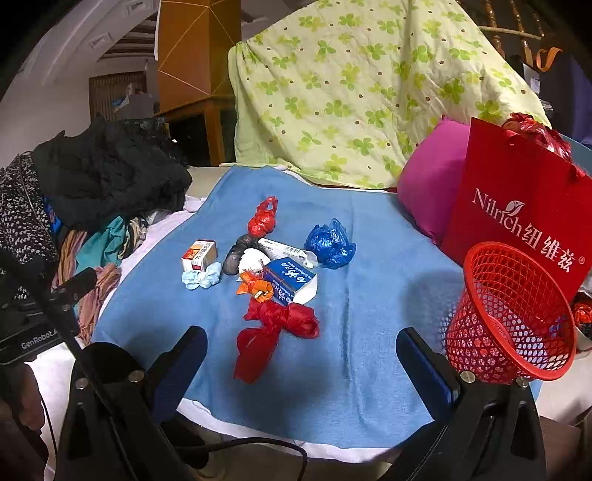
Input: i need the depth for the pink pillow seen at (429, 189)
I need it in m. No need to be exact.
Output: about 0.50 metres
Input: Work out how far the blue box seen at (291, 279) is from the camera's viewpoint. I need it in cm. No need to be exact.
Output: about 37 centimetres
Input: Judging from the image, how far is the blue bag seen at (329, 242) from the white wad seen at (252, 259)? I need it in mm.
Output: about 151 millimetres
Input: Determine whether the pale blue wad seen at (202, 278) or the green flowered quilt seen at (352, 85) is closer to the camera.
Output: the pale blue wad
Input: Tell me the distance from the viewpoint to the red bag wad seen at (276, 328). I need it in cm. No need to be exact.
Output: about 30 centimetres
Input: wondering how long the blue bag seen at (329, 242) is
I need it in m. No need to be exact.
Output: about 0.10 metres
